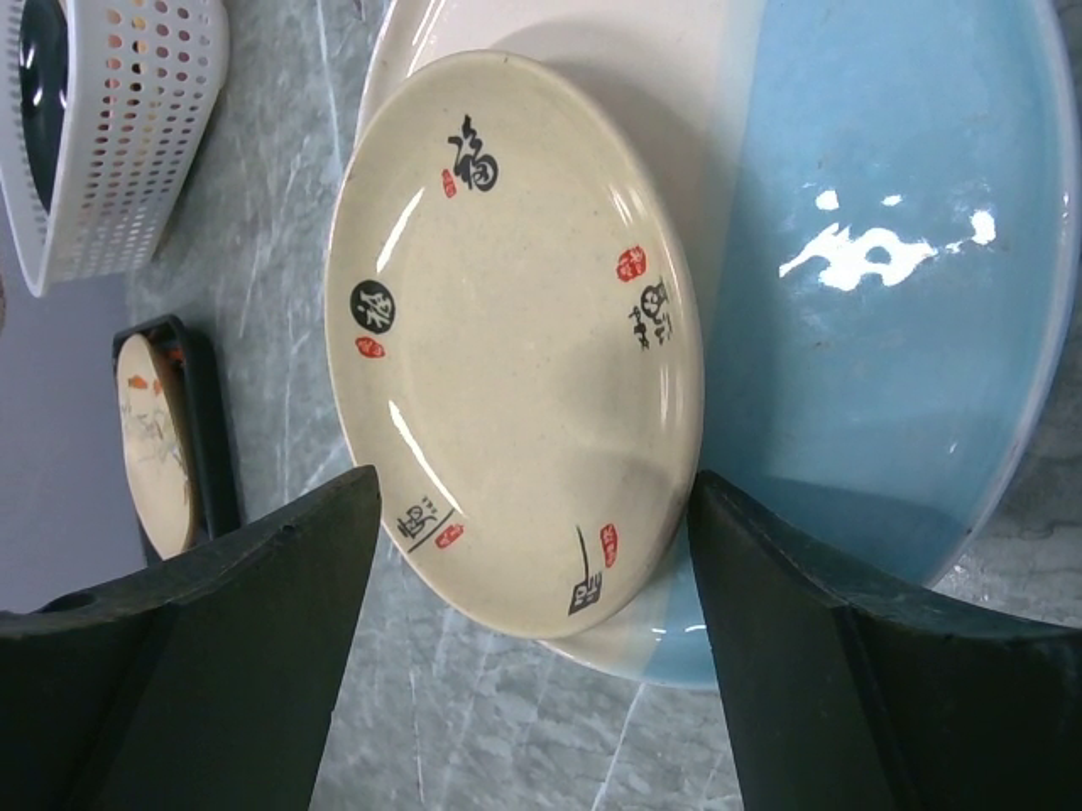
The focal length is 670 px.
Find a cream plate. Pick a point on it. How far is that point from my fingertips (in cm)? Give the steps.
Where the fingertips would meet: pixel (530, 484), depth ~ 14.9 cm
Cream plate: pixel (516, 345), depth ~ 18.7 cm
Ahead = object depth - fingertip depth = 18.7 - 14.9 = 3.8 cm
Right of the fingertips ~ -0.5 cm
Down from the fingertips ~ -3.4 cm
Straight-line distance = sqrt(ahead**2 + right**2 + down**2) = sqrt(3.8**2 + (-0.5)**2 + (-3.4)**2) = 5.1 cm
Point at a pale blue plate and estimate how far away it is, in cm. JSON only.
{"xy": [885, 342], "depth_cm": 11.6}
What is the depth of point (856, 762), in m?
0.07
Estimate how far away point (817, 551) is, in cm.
9.5
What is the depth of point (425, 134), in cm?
18.2
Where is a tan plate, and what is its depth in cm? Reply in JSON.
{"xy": [156, 375], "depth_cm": 53.9}
